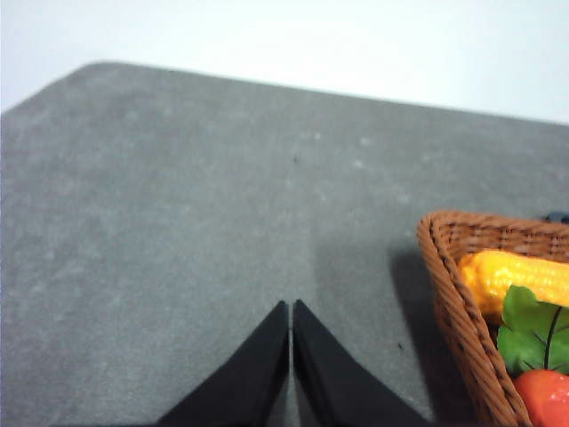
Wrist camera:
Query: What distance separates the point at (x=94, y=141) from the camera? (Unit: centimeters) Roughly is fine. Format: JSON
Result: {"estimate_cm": 45}
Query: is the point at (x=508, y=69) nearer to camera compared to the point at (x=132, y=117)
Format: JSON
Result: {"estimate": false}
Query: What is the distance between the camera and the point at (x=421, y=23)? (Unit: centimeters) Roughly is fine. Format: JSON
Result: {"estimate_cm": 67}
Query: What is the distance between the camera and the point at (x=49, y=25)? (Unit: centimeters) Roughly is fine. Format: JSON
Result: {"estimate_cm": 67}
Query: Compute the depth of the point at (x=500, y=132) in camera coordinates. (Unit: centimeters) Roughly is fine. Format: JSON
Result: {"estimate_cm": 67}
